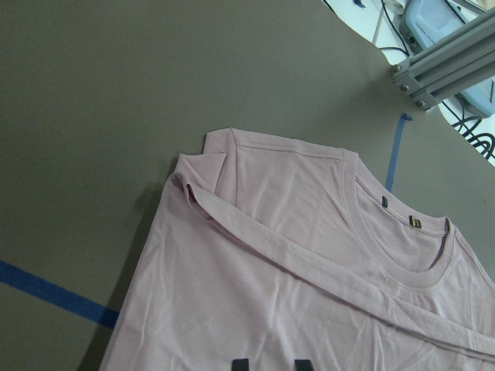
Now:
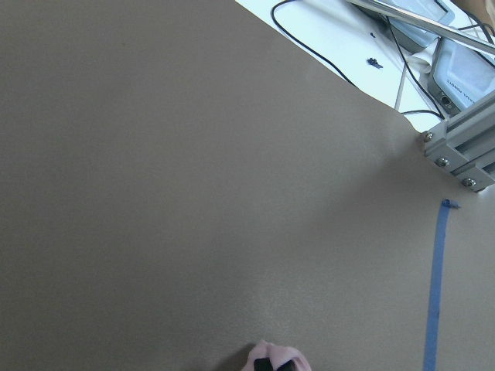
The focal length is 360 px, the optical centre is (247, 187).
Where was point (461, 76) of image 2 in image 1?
[427, 19]
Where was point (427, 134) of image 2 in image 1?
[396, 66]
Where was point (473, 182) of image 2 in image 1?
[423, 102]
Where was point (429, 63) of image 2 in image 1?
[402, 6]
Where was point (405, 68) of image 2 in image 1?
[383, 9]
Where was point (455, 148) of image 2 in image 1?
[415, 77]
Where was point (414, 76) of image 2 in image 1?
[389, 18]
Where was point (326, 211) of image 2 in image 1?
[329, 114]
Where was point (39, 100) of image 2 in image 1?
[160, 27]
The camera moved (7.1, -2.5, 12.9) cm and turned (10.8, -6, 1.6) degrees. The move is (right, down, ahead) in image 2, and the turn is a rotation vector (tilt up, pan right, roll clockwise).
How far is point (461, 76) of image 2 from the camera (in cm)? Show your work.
Same point in image 1: (427, 19)
Lens distortion: small
Without the rotation = (427, 19) rotated by (-10.8, 6, -1.6) degrees = (458, 84)
Parallax in y = 84 - 76 = 8 px, too small to triangulate
Estimated depth ≈ 61.8 cm
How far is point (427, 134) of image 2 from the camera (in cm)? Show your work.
Same point in image 1: (396, 66)
Lens distortion: small
Without the rotation = (396, 66) rotated by (-10.8, 6, -1.6) degrees = (432, 129)
Parallax in x = 432 - 427 = 5 px, too small to triangulate
Estimated depth ≈ 32.6 cm
